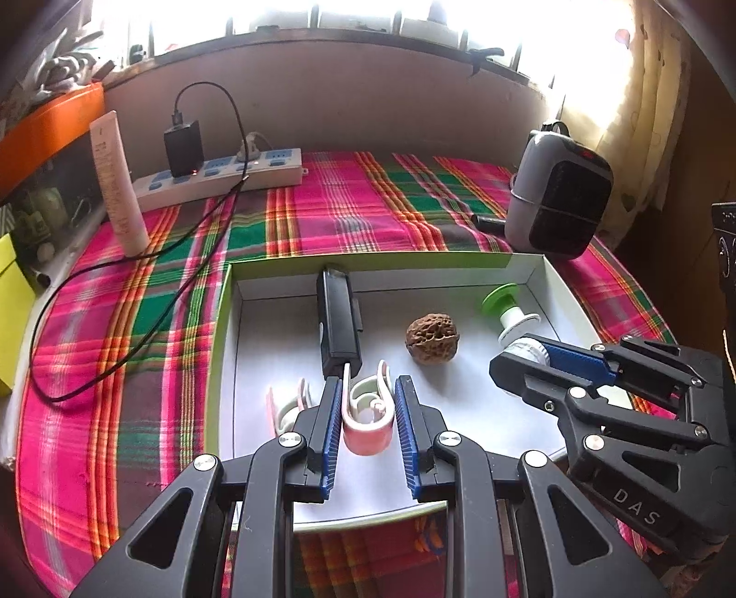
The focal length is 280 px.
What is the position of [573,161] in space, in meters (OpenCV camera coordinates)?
(0.182, -0.133, 0.174)

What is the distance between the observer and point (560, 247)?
24.1cm

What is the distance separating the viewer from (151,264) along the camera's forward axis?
0.20m

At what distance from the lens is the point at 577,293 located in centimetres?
23.1

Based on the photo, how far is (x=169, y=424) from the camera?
0.405ft

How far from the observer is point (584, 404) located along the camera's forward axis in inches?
3.02

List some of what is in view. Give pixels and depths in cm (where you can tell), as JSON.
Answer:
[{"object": "white tray", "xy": [559, 295], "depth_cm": 18.9}, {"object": "pink-and-green plaid cloth", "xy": [138, 322], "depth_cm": 16.1}, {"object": "black charger", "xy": [184, 147], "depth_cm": 24.3}, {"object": "pink-and-white clip", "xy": [368, 419]}]

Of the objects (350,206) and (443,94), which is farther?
(443,94)

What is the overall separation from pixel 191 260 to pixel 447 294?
21.4cm

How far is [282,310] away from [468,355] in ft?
0.41

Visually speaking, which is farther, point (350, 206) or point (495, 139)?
point (495, 139)

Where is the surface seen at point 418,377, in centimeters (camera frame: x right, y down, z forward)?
(2.9, 3.8, 16.1)

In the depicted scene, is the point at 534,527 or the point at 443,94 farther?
the point at 443,94

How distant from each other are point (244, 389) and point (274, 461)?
8.7 centimetres

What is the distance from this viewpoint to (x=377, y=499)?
115 millimetres

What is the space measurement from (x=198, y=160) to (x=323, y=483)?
0.37 m

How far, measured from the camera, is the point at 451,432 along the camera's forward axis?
3.12 inches

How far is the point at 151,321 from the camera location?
163 mm
